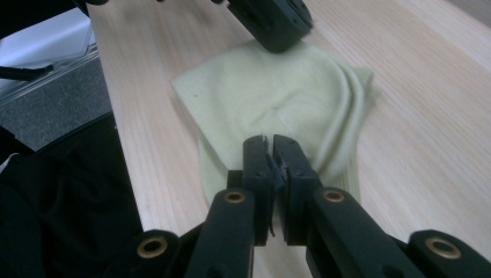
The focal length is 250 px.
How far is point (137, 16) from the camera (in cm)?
19.5
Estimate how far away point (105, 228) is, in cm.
21.2
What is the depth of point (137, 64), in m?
0.173
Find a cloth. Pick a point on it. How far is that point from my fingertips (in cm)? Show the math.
Where the fingertips would meet: at (264, 158), depth ≈ 11.2 cm
Cloth: at (272, 92), depth ≈ 12.9 cm
Forward = object depth − fingertip depth = 12.9 − 11.2 = 1.7 cm
Right of the fingertips ≈ 0.5 cm
Down from the fingertips ≈ -3.3 cm
Distance = √(forward² + right² + down²) = √(1.7² + 0.5² + (-3.3)²) = 3.7 cm
